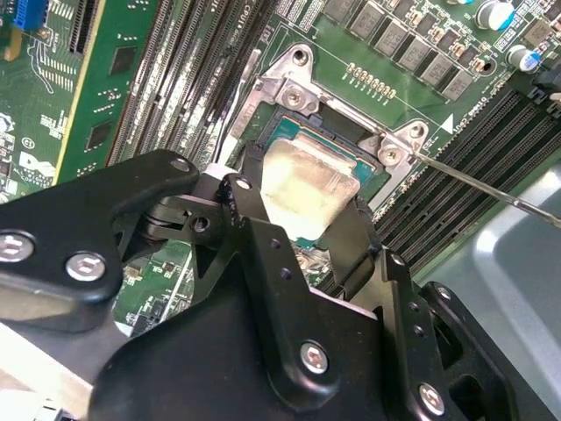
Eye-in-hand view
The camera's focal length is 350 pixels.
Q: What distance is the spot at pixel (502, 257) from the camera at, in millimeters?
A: The depth is 158 millimeters.
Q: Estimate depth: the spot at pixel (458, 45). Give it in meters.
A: 0.121 meters.
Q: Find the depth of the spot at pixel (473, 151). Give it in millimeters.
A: About 145 millimeters.
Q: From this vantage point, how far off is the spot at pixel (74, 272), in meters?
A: Estimated at 0.058 meters.
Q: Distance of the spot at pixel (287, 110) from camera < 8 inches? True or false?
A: true
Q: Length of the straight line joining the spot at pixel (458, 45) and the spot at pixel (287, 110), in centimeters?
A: Roughly 6.4 centimeters.
